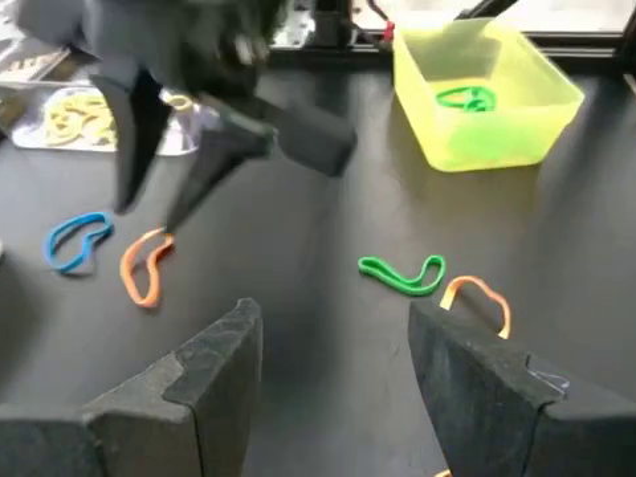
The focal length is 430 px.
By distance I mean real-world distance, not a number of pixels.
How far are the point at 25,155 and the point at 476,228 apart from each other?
0.464 m

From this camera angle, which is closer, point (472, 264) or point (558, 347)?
point (558, 347)

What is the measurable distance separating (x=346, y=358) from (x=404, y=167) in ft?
0.677

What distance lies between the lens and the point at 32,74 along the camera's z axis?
51.7 cm

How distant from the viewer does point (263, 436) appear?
251mm

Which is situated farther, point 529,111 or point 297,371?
point 529,111

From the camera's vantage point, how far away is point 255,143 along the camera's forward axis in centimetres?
22.3

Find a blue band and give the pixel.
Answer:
[76, 241]

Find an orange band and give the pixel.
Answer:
[145, 266]

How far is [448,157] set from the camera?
0.393m

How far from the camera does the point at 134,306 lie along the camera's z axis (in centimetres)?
31.4

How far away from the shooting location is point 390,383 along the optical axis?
272 millimetres

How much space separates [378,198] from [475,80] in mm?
237

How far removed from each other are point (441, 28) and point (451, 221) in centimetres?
25.0

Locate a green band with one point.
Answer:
(407,286)

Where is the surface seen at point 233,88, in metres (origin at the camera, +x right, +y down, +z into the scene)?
(-0.044, -0.078, 0.222)

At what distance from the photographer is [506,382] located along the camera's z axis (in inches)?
2.61

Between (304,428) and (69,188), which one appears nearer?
(304,428)

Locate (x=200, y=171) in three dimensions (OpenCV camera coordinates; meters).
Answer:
(-0.064, -0.036, 0.231)

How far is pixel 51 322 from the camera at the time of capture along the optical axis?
0.306m
